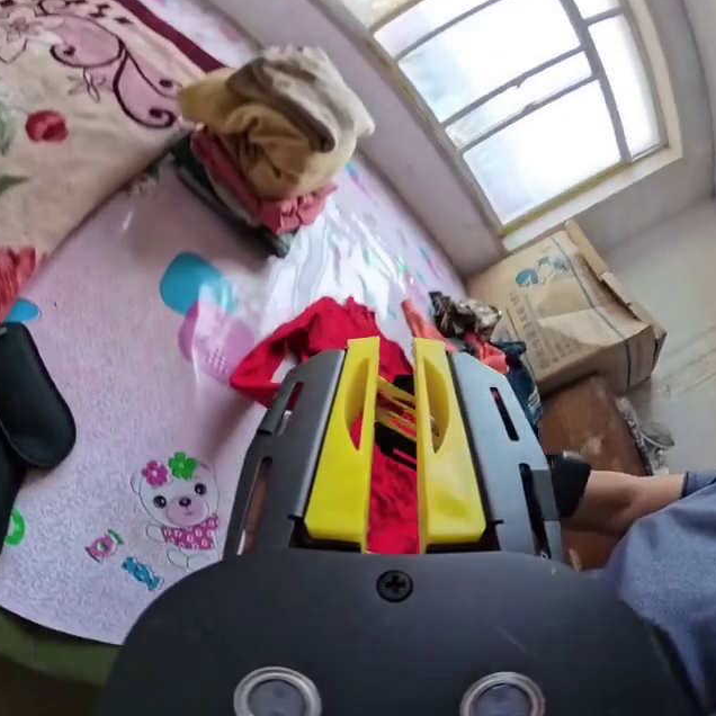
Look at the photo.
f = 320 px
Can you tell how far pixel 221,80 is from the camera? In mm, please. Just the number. 425
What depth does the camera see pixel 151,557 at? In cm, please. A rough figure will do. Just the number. 28
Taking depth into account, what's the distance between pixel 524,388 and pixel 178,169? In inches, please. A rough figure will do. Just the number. 57
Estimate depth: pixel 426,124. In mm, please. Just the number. 1682
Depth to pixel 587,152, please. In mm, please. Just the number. 1841
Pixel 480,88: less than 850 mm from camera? Nope.
